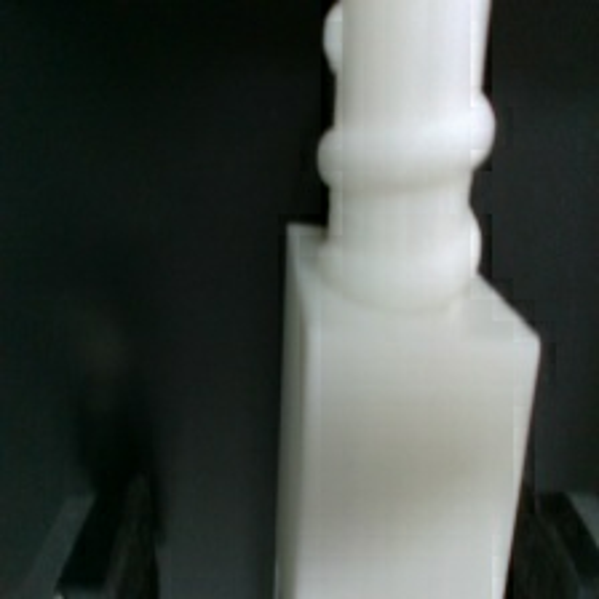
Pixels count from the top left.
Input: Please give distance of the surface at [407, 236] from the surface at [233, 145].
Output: Around 1.3 inches, point to point.
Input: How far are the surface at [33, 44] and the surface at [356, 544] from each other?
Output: Straight line: 2.6 inches.
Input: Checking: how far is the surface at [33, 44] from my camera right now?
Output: That's 2.7 inches.
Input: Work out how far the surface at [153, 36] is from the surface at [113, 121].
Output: roughly 0.4 inches
